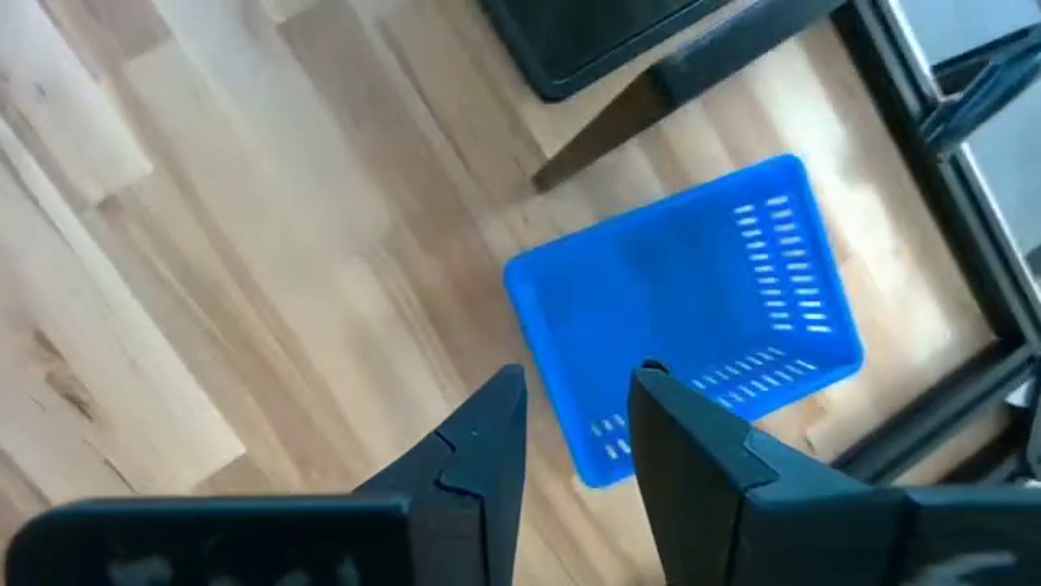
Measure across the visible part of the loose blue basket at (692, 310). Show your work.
Physical size: about 15.4 cm
Edges: (542, 378), (836, 263)
Size in pixels = sqrt((836 - 542)^2 + (378 - 263)^2) = 316 px
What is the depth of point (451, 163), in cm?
28.7
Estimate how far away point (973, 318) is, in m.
0.351
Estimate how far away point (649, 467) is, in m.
0.091
